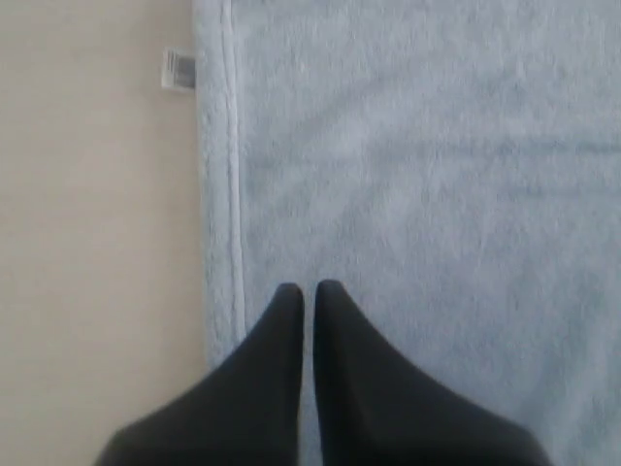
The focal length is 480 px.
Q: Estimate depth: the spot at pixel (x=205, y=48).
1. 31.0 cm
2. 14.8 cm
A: 1. 31.0 cm
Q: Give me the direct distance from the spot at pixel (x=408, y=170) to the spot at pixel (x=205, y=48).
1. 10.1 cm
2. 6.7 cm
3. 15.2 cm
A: 3. 15.2 cm
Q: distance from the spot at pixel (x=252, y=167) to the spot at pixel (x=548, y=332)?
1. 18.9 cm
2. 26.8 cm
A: 1. 18.9 cm
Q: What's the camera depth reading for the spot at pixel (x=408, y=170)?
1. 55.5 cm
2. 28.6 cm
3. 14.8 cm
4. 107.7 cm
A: 2. 28.6 cm
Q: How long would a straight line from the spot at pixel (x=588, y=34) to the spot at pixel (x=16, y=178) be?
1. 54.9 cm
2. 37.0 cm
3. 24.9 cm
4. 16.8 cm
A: 2. 37.0 cm
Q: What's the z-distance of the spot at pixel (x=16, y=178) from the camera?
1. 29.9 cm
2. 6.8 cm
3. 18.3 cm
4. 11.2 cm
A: 1. 29.9 cm
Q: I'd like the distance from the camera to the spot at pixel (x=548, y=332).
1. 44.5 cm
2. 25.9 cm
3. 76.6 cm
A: 2. 25.9 cm
